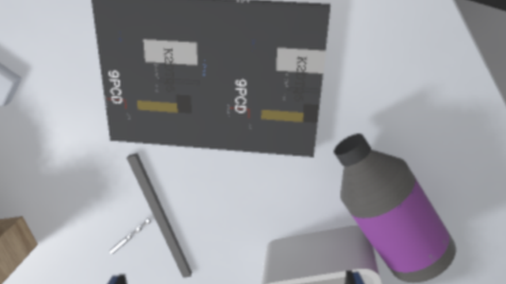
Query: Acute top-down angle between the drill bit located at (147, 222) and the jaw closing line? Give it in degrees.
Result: 43 degrees
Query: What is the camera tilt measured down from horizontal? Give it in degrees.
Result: 64 degrees
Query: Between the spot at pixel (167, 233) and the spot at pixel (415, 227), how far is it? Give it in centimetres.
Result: 26 cm
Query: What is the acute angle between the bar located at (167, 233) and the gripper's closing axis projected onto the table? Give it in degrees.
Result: 75 degrees
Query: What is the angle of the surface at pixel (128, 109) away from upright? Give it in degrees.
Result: 90 degrees
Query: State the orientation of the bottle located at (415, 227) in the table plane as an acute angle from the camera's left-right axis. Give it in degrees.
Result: 55 degrees
